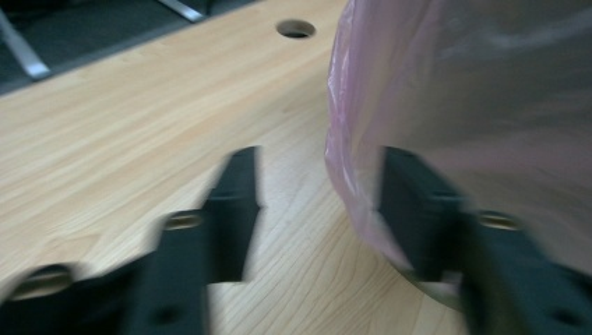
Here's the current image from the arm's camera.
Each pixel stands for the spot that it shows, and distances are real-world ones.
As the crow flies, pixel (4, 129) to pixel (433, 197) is 318 mm.
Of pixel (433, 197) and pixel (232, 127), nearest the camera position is pixel (433, 197).
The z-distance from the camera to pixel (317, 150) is 253 mm.
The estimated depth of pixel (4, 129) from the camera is 242 mm.
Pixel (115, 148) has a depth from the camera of 238 mm.
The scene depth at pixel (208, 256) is 64 mm.
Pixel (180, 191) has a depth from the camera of 218 mm.
